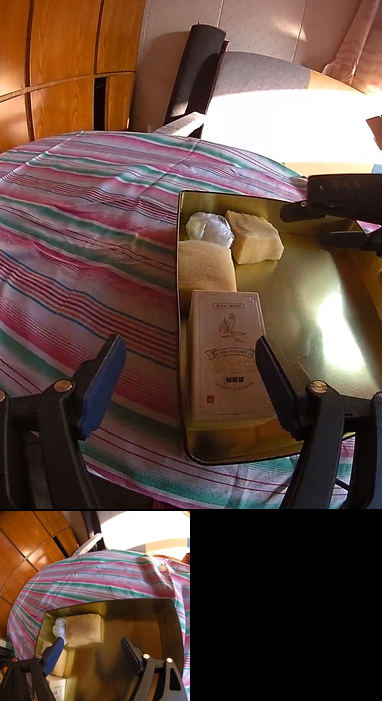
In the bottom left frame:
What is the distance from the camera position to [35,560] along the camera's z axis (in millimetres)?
633

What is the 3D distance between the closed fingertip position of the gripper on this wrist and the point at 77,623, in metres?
0.06

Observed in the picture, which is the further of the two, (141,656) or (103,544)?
(103,544)

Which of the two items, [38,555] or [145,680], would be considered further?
[38,555]

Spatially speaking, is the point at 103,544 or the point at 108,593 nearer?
the point at 108,593

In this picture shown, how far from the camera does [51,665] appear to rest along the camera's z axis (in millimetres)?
65

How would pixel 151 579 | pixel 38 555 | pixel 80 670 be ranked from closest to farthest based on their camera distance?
pixel 80 670
pixel 151 579
pixel 38 555

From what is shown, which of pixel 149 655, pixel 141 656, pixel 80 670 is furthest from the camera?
pixel 80 670

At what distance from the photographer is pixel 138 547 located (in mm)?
569

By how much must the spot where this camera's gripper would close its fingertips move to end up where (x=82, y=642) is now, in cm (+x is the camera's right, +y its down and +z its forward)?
(-2.2, 2.4, 4.0)

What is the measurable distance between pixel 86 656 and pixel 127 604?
130 millimetres

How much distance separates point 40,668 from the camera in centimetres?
5.0

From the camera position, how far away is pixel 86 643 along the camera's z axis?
0.17 m

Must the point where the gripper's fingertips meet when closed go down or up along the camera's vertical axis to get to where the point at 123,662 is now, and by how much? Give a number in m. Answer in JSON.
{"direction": "down", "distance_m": 0.055}

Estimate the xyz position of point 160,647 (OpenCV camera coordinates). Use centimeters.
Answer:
(12.5, 7.4, 12.3)

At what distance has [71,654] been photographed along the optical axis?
0.571 feet

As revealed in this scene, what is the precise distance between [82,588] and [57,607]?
0.327 feet

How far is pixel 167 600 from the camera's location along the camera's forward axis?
115 mm

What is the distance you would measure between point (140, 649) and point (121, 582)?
0.569 ft

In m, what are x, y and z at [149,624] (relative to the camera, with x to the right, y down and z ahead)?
(0.109, 0.035, 0.154)

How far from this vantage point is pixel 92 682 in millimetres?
129

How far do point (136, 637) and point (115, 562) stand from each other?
0.816ft

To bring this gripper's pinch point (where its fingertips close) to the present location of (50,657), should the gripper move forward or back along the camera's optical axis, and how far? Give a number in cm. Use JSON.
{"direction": "back", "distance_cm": 5.7}

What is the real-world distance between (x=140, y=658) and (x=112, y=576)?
23.1 centimetres

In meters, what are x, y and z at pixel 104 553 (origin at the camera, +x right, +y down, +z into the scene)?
(0.038, -0.206, 0.305)

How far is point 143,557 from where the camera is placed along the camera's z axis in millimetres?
243

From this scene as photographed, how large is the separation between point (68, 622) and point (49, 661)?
118 millimetres
